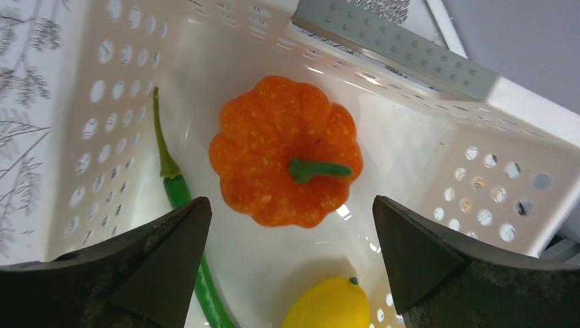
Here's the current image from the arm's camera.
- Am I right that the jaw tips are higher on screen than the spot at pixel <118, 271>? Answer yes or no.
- Yes.
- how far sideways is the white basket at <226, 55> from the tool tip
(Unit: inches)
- Left: 1.5 inches.
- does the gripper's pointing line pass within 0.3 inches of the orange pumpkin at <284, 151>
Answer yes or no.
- No.
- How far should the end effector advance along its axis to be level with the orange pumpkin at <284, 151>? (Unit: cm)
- About 1.7 centimetres.
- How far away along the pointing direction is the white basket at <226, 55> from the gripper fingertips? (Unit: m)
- About 0.079 metres.
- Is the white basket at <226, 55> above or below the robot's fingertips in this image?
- Above.
